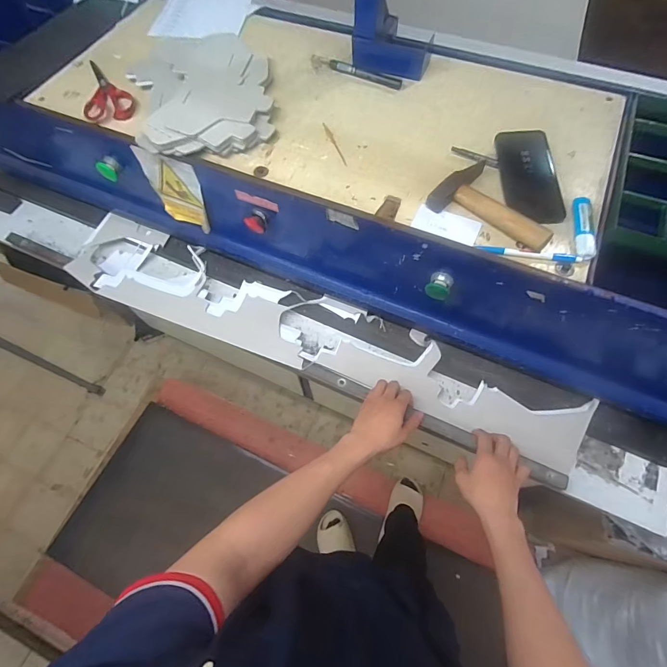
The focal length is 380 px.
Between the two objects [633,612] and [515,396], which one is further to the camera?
[633,612]

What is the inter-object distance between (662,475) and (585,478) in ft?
0.405

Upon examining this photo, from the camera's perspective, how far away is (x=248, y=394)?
1766 millimetres

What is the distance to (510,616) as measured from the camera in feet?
1.374

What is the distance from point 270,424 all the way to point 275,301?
940 millimetres

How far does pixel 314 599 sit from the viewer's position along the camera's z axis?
349 millimetres

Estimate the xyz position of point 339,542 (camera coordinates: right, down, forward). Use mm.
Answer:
(19, 704, 1265)

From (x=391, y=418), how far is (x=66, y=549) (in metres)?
1.410

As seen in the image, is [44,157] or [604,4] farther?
[604,4]

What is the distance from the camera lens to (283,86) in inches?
27.03

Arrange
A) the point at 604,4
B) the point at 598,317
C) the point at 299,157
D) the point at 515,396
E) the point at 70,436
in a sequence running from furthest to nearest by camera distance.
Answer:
1. the point at 70,436
2. the point at 604,4
3. the point at 515,396
4. the point at 299,157
5. the point at 598,317

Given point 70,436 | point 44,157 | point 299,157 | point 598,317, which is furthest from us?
point 70,436

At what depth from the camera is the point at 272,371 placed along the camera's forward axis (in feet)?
5.649

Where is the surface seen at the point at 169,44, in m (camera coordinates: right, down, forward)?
(-0.307, -0.542, 0.705)

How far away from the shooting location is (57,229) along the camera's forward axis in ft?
2.947

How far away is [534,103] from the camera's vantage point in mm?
636

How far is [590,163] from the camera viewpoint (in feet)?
1.898

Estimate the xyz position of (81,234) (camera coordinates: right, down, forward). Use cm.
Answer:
(-60.3, -23.7, 89.9)

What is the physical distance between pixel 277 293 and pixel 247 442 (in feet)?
3.236

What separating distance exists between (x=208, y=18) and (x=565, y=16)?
48.02 inches

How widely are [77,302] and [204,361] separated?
597 millimetres

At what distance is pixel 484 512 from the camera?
52.3 centimetres

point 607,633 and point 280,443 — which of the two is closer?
point 607,633
